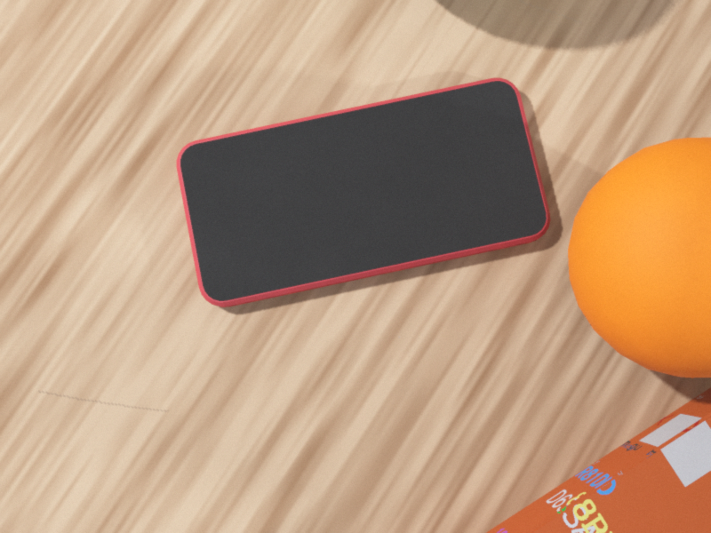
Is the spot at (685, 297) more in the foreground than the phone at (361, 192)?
Yes
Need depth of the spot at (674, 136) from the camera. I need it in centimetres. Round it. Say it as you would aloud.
Thirty centimetres
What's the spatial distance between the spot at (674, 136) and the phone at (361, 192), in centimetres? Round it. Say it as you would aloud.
Thirteen centimetres
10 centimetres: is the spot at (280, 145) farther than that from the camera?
Yes
